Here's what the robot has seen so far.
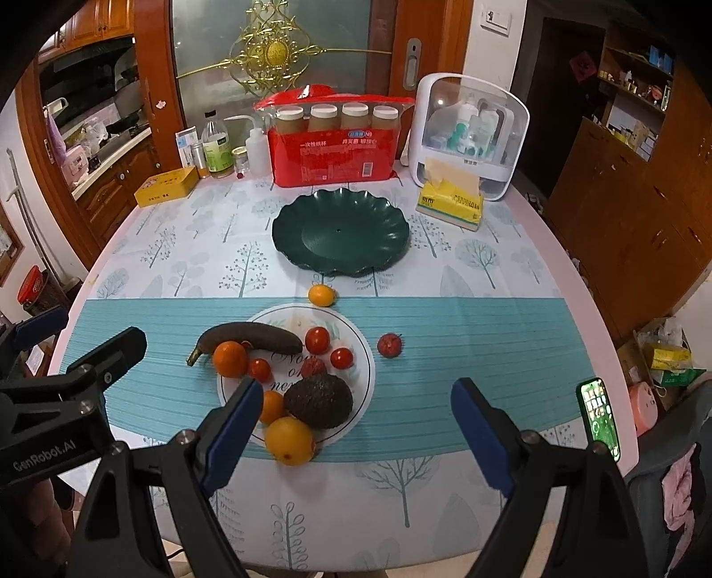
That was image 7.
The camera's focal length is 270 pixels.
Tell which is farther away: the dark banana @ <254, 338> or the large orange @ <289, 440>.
dark banana
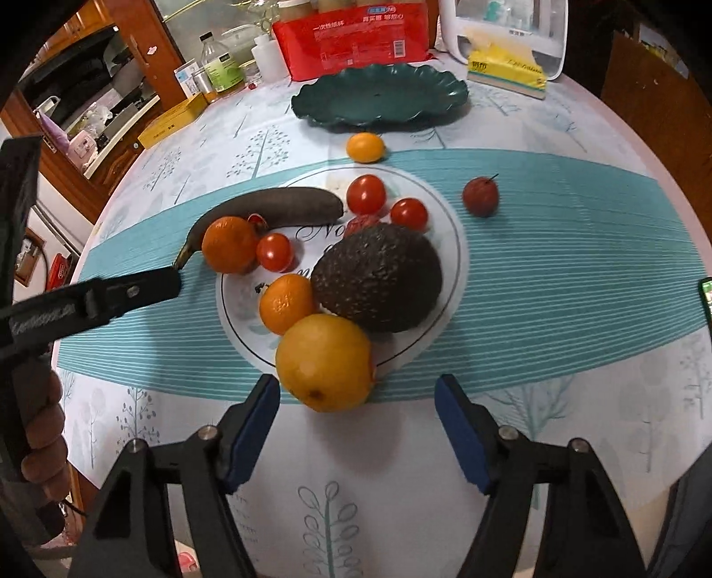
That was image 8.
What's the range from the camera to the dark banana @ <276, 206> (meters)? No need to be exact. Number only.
0.20
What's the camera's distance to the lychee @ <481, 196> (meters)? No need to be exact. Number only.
0.17
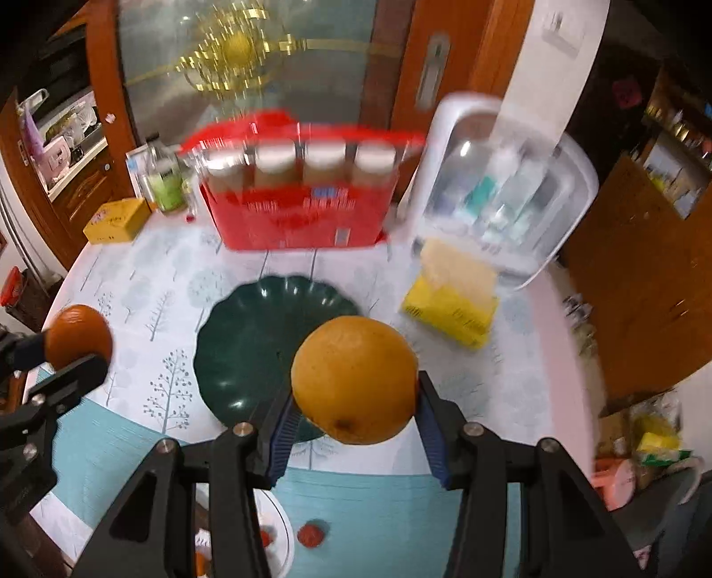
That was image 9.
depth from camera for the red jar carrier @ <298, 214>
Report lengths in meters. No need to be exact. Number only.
0.37
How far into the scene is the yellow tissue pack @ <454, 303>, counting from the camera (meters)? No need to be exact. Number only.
0.36
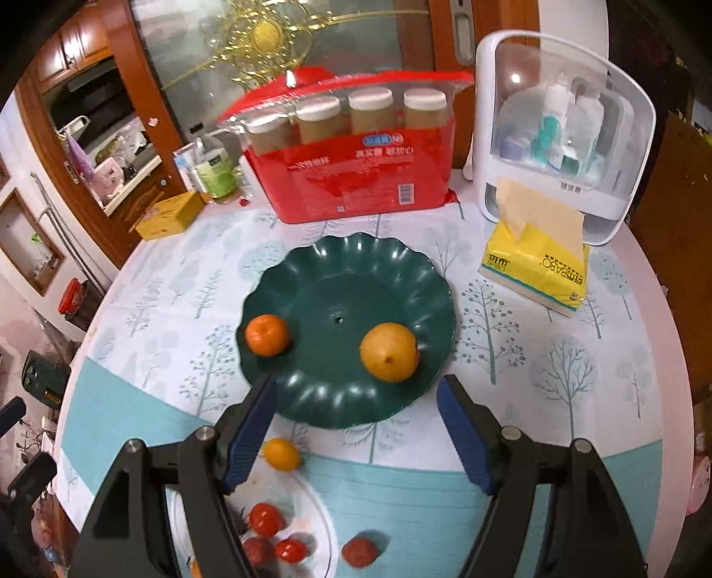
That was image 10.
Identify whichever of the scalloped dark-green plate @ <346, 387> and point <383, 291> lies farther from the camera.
point <383, 291>
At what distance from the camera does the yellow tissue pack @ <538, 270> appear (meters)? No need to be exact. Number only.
0.25
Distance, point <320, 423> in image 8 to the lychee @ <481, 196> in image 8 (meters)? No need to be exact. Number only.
0.19
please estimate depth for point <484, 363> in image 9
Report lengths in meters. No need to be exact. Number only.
0.38
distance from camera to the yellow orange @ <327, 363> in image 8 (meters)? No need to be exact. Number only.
0.12
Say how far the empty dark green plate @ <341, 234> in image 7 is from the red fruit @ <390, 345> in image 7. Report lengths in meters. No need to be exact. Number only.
0.24
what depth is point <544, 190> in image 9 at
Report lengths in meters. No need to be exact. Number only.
0.33
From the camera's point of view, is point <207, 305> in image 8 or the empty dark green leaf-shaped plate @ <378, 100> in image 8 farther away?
empty dark green leaf-shaped plate @ <378, 100> in image 8
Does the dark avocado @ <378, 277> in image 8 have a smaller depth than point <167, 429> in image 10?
yes
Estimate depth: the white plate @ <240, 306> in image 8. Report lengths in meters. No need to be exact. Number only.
0.20
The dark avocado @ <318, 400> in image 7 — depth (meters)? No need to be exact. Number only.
0.26
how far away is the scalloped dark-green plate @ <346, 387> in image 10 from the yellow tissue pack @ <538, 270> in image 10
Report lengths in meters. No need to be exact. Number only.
0.24
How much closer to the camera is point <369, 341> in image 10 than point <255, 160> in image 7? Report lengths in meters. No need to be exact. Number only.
0.34
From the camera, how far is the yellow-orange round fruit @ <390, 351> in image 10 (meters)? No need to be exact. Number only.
0.22
